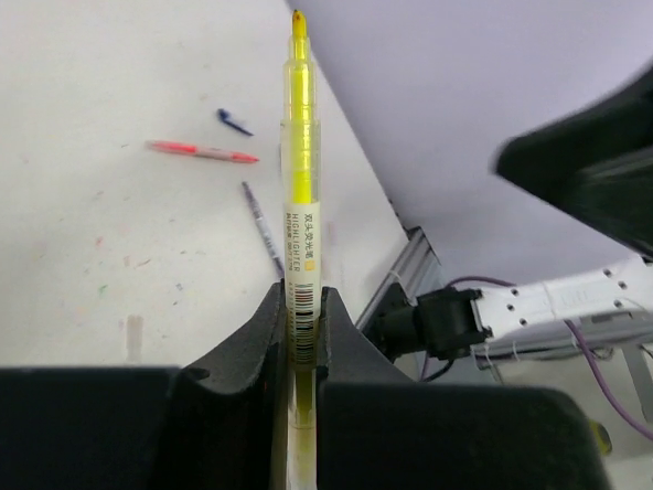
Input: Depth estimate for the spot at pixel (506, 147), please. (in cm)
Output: 16.3
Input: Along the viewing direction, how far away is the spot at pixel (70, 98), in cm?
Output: 35.8
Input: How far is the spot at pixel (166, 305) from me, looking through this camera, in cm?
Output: 37.3
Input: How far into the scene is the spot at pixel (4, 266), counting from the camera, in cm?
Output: 28.8
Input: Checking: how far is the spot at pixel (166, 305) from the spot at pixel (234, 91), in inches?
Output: 11.4
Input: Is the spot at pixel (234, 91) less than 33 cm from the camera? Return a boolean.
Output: false
